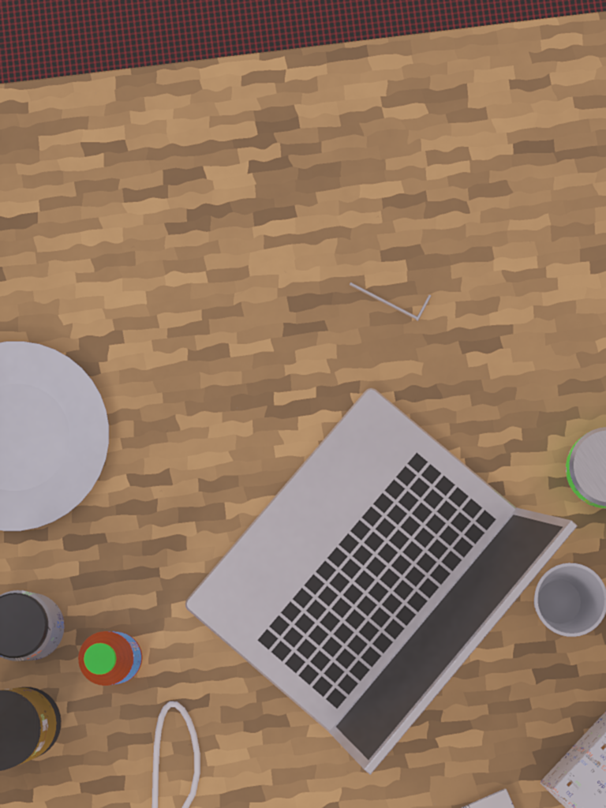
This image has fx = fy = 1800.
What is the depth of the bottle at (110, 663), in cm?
176.6
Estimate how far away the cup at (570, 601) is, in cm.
182.5
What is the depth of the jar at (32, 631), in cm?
180.0
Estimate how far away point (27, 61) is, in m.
2.801
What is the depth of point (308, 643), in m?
1.908
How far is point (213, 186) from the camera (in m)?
1.988
